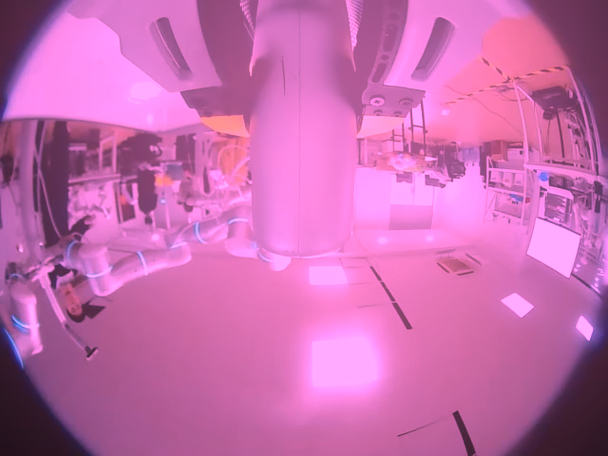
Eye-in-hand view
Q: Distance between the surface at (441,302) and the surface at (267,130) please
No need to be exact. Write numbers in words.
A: Three hundred fifteen centimetres
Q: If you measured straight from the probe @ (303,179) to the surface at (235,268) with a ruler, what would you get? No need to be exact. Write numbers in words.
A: Three hundred seventy-eight centimetres
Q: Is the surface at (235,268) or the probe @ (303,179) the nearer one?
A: The probe @ (303,179)
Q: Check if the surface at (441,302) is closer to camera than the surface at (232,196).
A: No
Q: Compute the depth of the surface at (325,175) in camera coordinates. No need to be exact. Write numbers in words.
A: Eight centimetres
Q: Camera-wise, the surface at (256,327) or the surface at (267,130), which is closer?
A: The surface at (267,130)
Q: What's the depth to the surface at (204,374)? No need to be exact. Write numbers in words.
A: One hundred thirty-five centimetres
